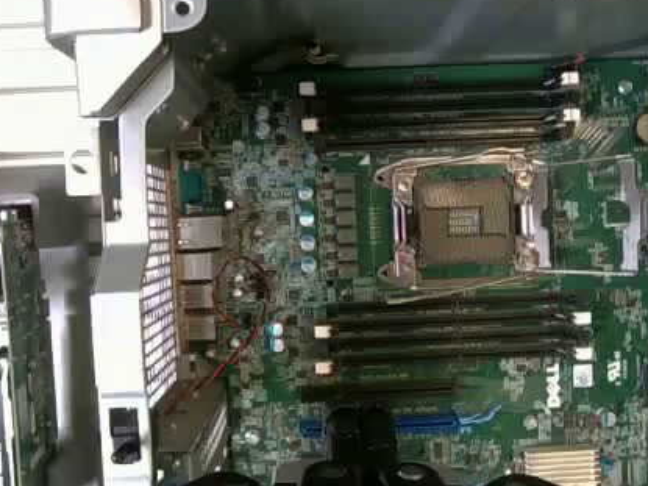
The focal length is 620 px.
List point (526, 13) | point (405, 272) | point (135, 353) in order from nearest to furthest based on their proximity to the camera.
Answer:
point (135, 353)
point (526, 13)
point (405, 272)

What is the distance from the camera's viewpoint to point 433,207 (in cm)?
35.8

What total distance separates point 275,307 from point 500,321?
0.431 feet

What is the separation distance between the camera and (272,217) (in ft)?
1.173

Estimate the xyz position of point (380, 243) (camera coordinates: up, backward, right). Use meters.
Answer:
(0.000, -0.359, 0.033)

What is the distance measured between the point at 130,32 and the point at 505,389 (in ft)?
0.924

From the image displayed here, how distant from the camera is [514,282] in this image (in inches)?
14.19

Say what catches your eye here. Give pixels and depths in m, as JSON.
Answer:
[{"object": "motherboard", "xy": [470, 224], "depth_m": 0.359}, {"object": "ram", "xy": [25, 366], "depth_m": 0.312}]

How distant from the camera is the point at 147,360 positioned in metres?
0.218

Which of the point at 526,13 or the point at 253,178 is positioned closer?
the point at 526,13

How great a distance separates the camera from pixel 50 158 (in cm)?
37.0

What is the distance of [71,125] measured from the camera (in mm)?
371

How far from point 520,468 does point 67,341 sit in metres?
0.282

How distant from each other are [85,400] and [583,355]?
0.979ft

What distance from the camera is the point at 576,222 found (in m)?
0.362

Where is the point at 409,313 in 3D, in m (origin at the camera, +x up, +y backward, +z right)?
(-0.041, -0.359, 0.050)

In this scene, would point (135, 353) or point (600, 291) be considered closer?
point (135, 353)

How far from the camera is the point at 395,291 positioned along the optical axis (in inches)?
14.15
